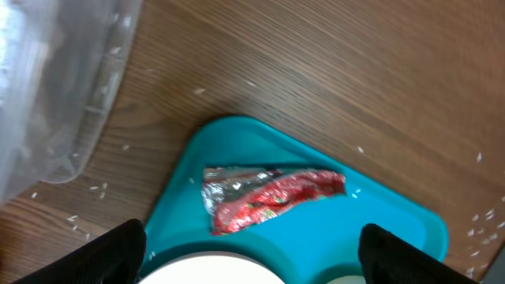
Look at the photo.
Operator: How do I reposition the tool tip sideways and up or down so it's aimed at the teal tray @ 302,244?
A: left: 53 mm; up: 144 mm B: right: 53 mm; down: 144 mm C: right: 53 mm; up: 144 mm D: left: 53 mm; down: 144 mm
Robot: B
